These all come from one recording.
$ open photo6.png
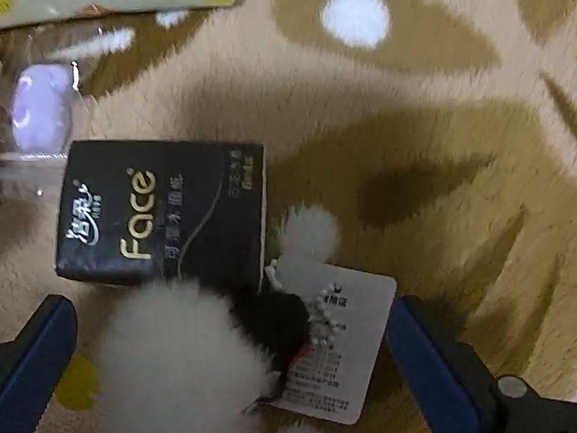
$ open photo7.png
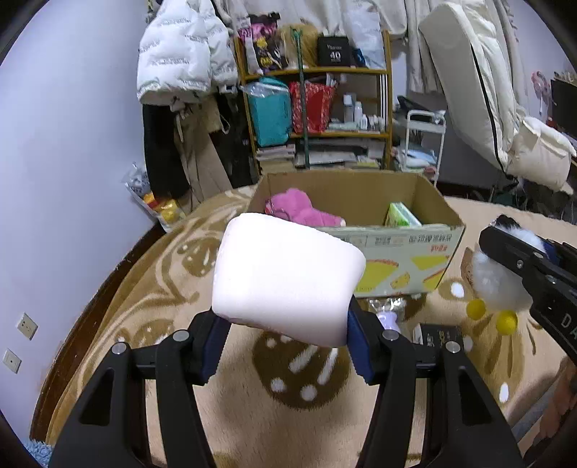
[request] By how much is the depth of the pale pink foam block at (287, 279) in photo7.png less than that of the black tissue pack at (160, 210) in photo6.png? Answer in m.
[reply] 0.030m
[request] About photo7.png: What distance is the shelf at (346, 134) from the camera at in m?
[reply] approximately 0.957m
